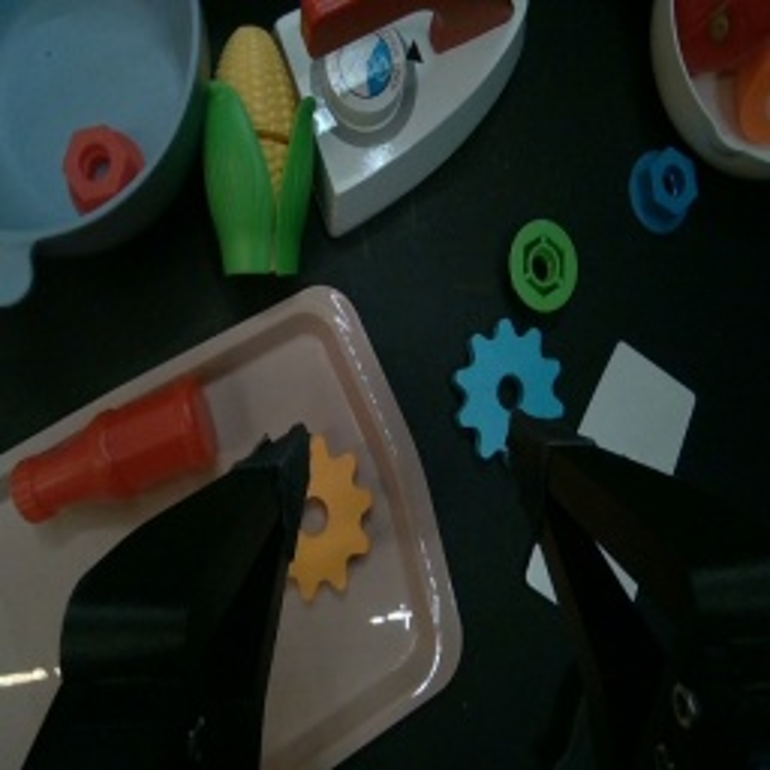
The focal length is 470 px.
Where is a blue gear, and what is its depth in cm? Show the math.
Pixel: (506, 353)
Endpoints: (457, 413), (548, 359)
Size in pixels = sqrt((548 - 457)^2 + (413 - 359)^2) = 106 px
True size: about 4.9 cm
Distance = focal length * true size / size in pixels = 470 * 4.9 / 106 = 21.7 cm
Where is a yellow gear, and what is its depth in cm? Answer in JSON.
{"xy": [320, 557], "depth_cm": 20.7}
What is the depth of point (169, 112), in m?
0.218
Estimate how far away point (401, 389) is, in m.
0.226
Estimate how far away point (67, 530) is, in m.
0.201
